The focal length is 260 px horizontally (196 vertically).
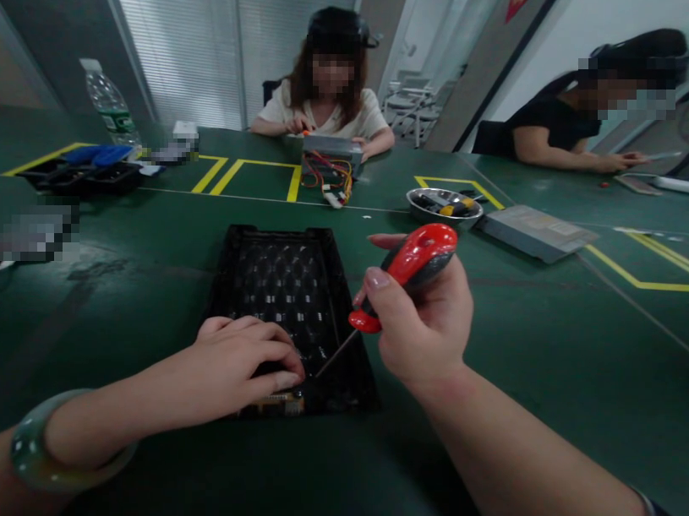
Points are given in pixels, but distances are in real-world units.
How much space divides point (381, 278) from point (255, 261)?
0.30 meters

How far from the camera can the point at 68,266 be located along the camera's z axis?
0.34m

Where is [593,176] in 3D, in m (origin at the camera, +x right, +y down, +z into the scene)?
(0.970, -0.417, 1.207)

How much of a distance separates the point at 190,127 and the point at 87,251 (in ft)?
2.54

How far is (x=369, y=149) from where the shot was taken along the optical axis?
2.872 ft

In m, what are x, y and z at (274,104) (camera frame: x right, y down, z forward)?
(-0.275, -0.776, 1.040)

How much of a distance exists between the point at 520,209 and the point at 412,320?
0.67m

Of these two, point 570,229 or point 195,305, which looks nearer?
point 195,305

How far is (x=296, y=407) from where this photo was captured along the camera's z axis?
0.724ft

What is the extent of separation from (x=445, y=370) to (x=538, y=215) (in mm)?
653

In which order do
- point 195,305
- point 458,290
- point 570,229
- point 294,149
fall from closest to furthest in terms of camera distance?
1. point 458,290
2. point 195,305
3. point 570,229
4. point 294,149

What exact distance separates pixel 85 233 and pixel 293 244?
36.3 centimetres

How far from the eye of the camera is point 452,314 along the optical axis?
0.17m

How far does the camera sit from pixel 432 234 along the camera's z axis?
15.8 centimetres

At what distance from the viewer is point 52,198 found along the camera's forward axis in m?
0.53

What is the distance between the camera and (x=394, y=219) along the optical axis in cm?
61.9

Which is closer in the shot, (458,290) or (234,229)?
(458,290)

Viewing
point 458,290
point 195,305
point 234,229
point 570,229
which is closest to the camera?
point 458,290

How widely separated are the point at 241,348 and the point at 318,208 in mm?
483

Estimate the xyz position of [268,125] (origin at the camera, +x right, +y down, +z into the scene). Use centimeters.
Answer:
(-28.7, -65.3, 99.9)

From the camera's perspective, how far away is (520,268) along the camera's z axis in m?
0.54

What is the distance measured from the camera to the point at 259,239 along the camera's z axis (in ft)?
1.46

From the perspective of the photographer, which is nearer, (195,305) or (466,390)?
(466,390)
